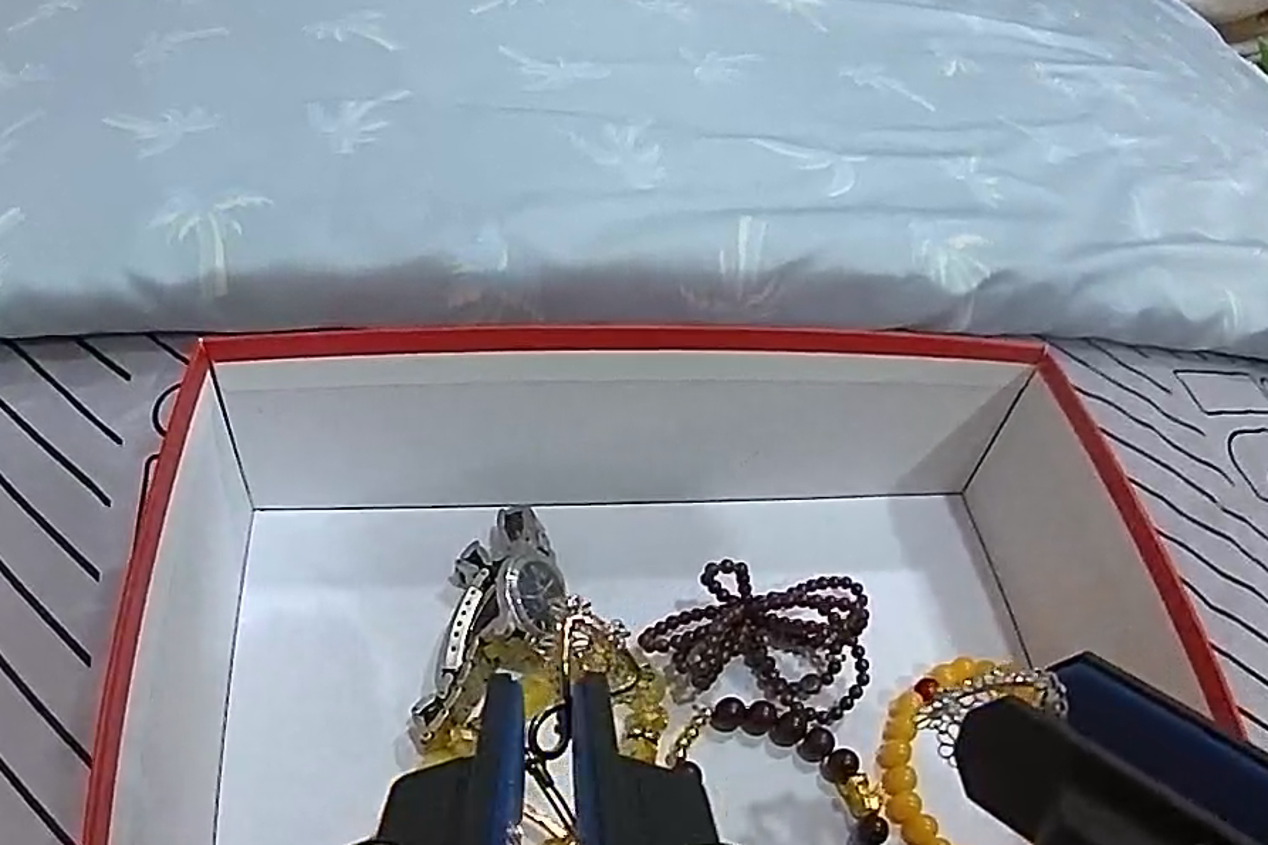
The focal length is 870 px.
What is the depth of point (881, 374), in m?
0.218
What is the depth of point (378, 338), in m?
0.201
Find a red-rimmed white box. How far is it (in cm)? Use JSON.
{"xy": [328, 475], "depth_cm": 22.9}
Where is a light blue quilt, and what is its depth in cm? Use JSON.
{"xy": [477, 64], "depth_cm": 35.2}
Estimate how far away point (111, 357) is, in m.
0.270
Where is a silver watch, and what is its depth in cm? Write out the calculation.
Position in the image: (510, 582)
Opposite edges: (452, 616), (550, 644)
Size in the image = sqrt((550 - 452)^2 + (644 - 616)^2) = 102 px
Real size: about 2.5 cm
Distance from the camera = focal length * real size / size in the image = 870 * 2.5 / 102 = 21.3 cm
